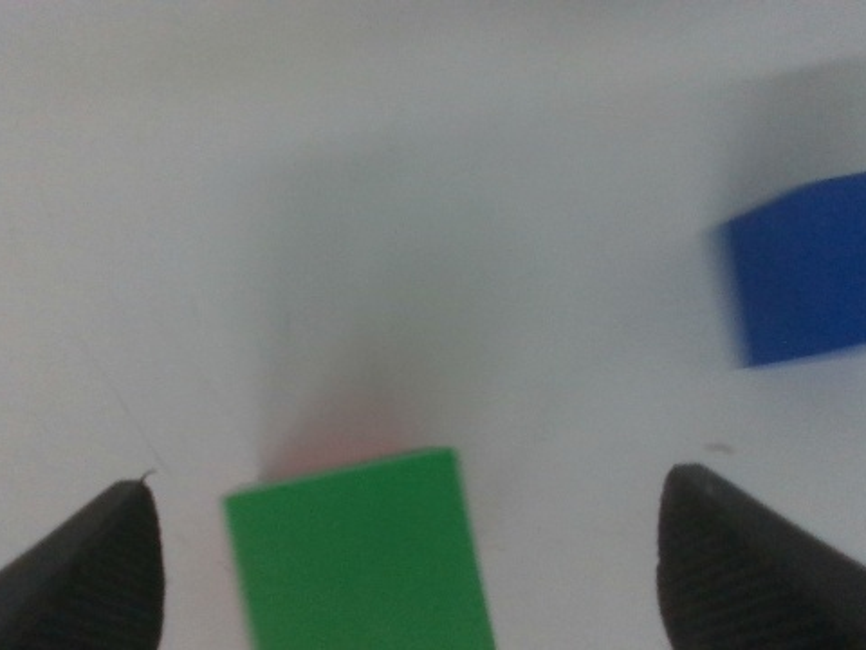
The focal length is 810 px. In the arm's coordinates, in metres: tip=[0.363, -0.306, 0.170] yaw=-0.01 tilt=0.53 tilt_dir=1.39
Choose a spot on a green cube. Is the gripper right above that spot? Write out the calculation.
Green cube: at (352, 533)
Going straight down, the gripper lands at: (381, 497)
Error right in the picture ≈ -0.006 m
Error up in the picture ≈ -0.008 m
Picture right, in the arm's axes = (cos(yaw), sin(yaw)) = (cos(-0.01), sin(-0.01)) = (1.000, -0.010)
Picture up, in the arm's axes = (-sin(yaw), cos(yaw)) = (0.010, 1.000)
Move = error right * picture right + error up * picture up = -0.006 * (1.000, -0.010) + (-0.008) * (0.010, 1.000) = (-0.006, -0.008) m
New position = tip + move = (0.363, -0.306) + (-0.006, -0.008) = (0.357, -0.314) m
Distance to move = sqrt((-0.006)^2 + (-0.008)^2) = 0.010 m
Lined up (within 0.02 m)? 0.010 < 0.02, so yes
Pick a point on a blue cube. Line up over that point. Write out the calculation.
Blue cube: at (841, 251)
Going straight down, the gripper lands at: (381, 497)
Error right in the picture ≈ 0.139 m
Error up in the picture ≈ 0.060 m
Picture right, in the arm's axes = (cos(yaw), sin(yaw)) = (cos(-0.01), sin(-0.01)) = (1.000, -0.010)
Picture up, in the arm's axes = (-sin(yaw), cos(yaw)) = (0.010, 1.000)
Move = error right * picture right + error up * picture up = 0.139 * (1.000, -0.010) + 0.060 * (0.010, 1.000) = (0.140, 0.059) m
New position = tip + move = (0.363, -0.306) + (0.140, 0.059) = (0.503, -0.247) m
Distance to move = sqrt(0.140^2 + 0.059^2) = 0.152 m
Lined up already (within 0.02 m)? 0.152 >= 0.02, so no
